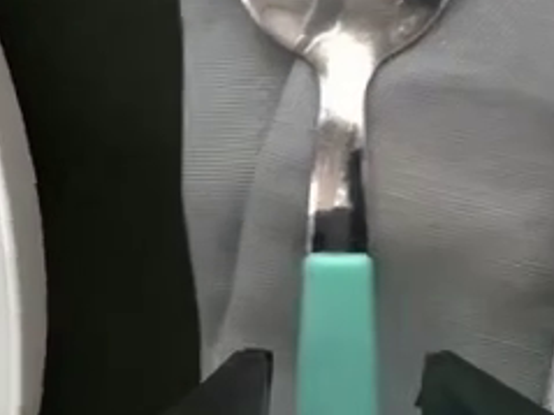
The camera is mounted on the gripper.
Q: How far does the spot at (214,402) lie from the point of view of this shot? Give it in cm. Tell me briefly.
A: About 8.6 centimetres from the camera.
Q: Which of the spot at (242,390) and the spot at (70,311) is at the greater distance from the camera? Tell me briefly.
A: The spot at (70,311) is deeper.
Q: I'm trying to figure out if the spot at (545,205) or the spot at (114,188) is closer to the camera. Which? Tell me briefly.
A: I'd say the spot at (545,205).
Q: If you stretched a string from the spot at (409,107) straight to the spot at (114,188), how long would it be? Give it in cm. Tell me briefly.
A: About 5.7 centimetres.
Q: For this image, is the spot at (237,31) less than 5 centimetres away from the camera?
A: No
Q: dist the spot at (70,311) to the spot at (237,31)? Give it in cm. Tell me briefly.
A: The distance is about 6.1 centimetres.
